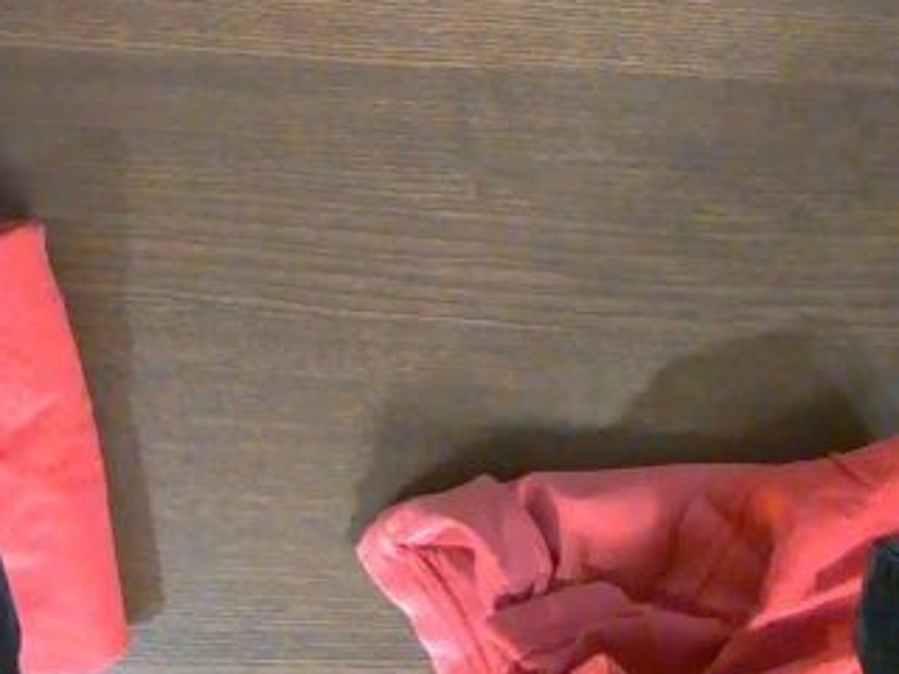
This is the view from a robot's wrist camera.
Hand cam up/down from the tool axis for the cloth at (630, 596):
down
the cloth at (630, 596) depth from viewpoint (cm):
33.3
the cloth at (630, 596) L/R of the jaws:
right
